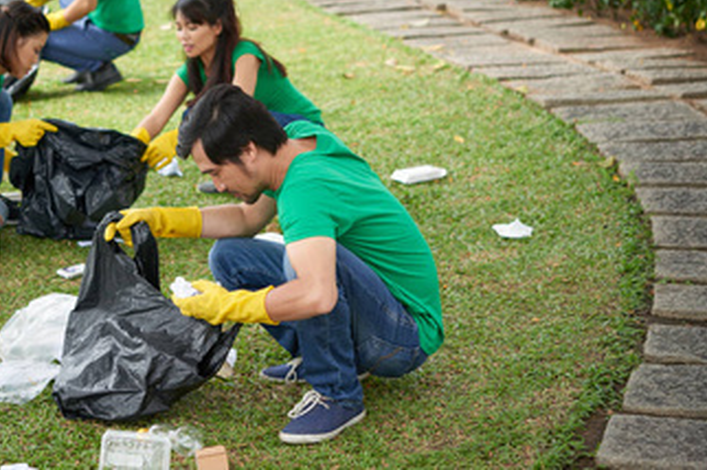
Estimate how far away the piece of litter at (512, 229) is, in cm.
420.3
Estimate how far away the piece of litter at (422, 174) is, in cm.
482.4
